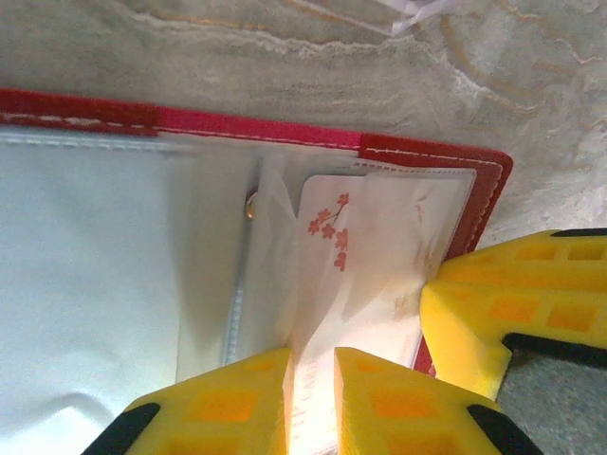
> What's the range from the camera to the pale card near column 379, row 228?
Roughly 9.6 centimeters
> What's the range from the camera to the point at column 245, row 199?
Roughly 7.7 centimeters
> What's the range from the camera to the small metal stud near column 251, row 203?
Roughly 7.8 centimeters
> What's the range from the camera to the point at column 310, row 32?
Roughly 7.0 centimeters
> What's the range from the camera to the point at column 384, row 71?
Roughly 8.2 centimeters
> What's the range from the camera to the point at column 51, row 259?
Roughly 6.4 centimeters
